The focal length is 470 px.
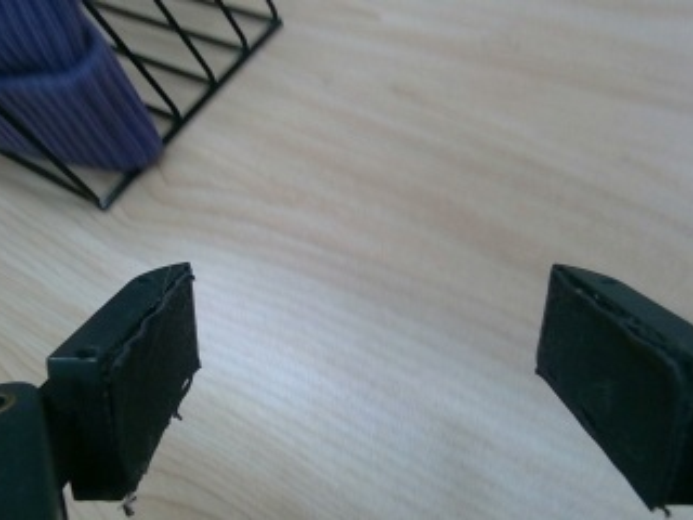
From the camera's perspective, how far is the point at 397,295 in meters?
0.193

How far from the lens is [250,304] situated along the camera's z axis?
196 millimetres

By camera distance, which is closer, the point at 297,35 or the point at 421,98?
the point at 421,98

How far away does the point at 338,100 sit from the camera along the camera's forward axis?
251 mm

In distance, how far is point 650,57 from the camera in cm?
24.8

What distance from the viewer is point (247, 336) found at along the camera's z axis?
189 mm

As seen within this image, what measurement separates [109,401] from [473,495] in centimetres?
13.3

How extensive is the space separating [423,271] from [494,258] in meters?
0.030

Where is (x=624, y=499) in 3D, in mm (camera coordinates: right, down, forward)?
(89, 77, 154)

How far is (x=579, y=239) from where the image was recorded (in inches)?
7.88

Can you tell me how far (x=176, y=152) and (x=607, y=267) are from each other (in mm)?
208

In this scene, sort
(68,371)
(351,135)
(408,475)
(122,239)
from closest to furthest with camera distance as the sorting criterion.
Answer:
(68,371) → (408,475) → (122,239) → (351,135)

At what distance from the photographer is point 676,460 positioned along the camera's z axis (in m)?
0.067

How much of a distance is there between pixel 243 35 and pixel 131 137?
0.104m

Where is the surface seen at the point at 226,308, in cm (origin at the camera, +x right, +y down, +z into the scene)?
(-5.1, 2.0, 19.6)

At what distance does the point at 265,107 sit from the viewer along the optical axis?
0.831ft

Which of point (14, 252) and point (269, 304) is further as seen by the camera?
point (14, 252)

